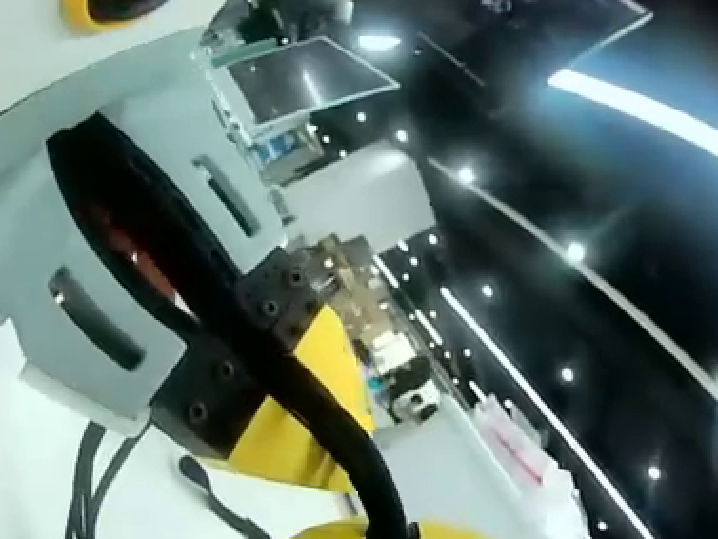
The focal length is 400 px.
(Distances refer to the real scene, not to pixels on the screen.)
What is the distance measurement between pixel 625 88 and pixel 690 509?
3.794 m

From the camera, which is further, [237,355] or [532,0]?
[532,0]

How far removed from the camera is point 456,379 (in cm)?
537.2

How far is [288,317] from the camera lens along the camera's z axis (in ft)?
0.418

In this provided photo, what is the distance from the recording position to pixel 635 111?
160.5 centimetres

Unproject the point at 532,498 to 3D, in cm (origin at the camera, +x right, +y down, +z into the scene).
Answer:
(28.1, 37.2, 53.9)

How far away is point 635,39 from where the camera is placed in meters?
1.556

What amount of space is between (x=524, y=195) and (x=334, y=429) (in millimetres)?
3941

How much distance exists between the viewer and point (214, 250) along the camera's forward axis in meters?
0.109

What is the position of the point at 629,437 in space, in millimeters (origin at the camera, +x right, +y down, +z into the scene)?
(2797, 1681, 3222)

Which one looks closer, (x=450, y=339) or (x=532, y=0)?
(x=532, y=0)

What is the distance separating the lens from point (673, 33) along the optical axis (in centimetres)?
130.6

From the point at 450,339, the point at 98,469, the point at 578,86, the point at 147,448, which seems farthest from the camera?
the point at 450,339

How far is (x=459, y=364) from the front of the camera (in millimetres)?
5386

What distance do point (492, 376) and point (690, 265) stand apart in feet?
11.693

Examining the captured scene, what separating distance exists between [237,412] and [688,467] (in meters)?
4.089

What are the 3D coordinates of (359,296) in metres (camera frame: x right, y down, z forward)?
(0.000, 0.290, 4.409)

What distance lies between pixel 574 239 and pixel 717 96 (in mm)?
2033

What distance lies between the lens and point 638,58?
1.603 m

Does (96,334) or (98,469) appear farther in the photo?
(98,469)

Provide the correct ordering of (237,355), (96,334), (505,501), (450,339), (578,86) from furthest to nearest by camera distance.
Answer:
(450,339), (578,86), (505,501), (237,355), (96,334)

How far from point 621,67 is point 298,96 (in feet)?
7.034

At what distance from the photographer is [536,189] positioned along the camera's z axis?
3.418 m
